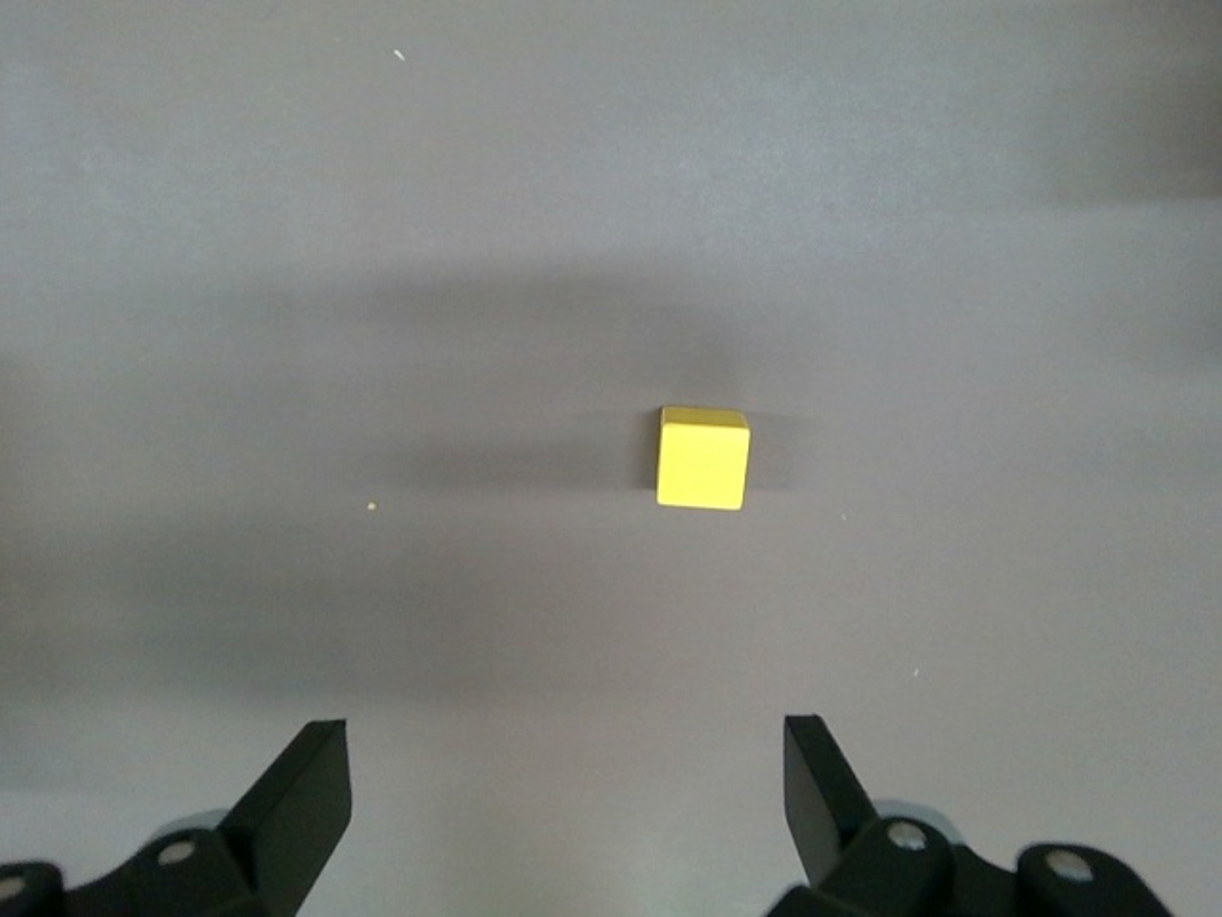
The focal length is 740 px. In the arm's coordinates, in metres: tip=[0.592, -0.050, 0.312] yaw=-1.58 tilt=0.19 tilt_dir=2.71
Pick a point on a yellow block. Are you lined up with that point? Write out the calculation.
Yellow block: pixel (701, 457)
Going straight down, the gripper lands at: (632, 413)
Error right in the picture ≈ 0.042 m
Error up in the picture ≈ -0.015 m
Picture right, in the arm's axes = (cos(yaw), sin(yaw)) = (cos(-1.58), sin(-1.58)) = (-0.009, -1.000)
Picture up, in the arm's axes = (-sin(yaw), cos(yaw)) = (1.000, -0.009)
Move = error right * picture right + error up * picture up = 0.042 * (-0.009, -1.000) + (-0.015) * (1.000, -0.009) = (-0.015, -0.042) m
New position = tip + move = (0.592, -0.050) + (-0.015, -0.042) = (0.577, -0.092) m
Distance to move = sqrt((-0.015)^2 + (-0.042)^2) = 0.045 m
Lined up (within 0.02 m)? 0.045 >= 0.02, so no
